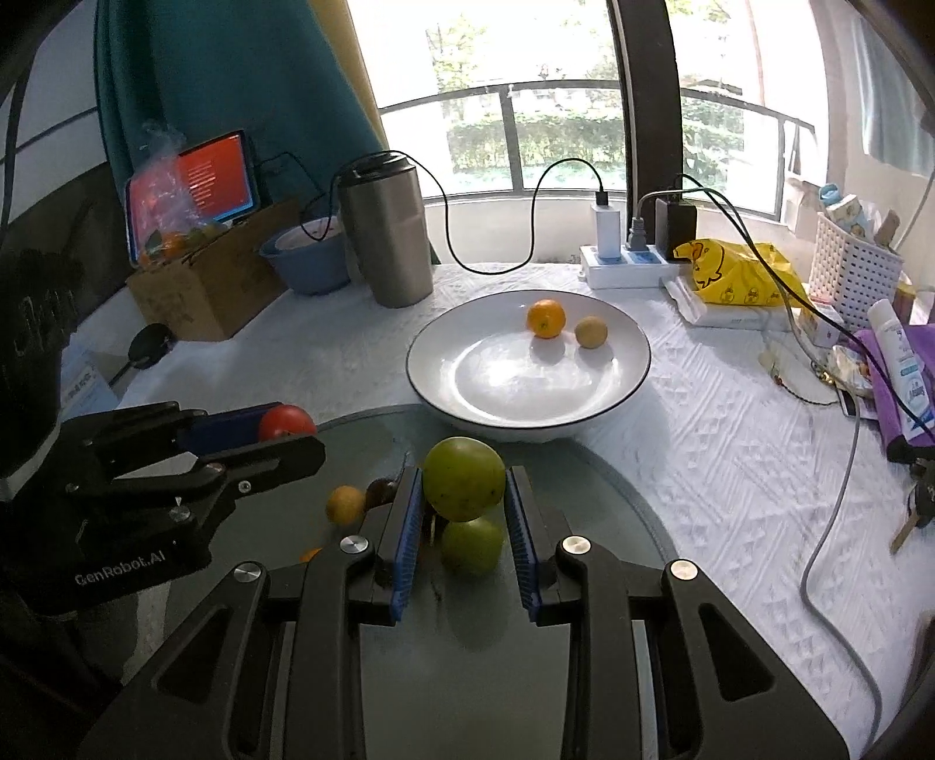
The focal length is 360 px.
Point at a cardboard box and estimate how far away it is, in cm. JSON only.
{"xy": [205, 294], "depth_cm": 36.2}
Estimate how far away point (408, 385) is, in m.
0.289
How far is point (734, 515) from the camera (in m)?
0.148
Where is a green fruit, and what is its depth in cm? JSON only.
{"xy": [462, 473], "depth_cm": 11.0}
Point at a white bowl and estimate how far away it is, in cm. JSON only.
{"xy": [498, 381], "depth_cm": 26.5}
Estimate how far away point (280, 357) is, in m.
0.356
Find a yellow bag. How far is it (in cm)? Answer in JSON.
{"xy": [729, 273], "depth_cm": 24.7}
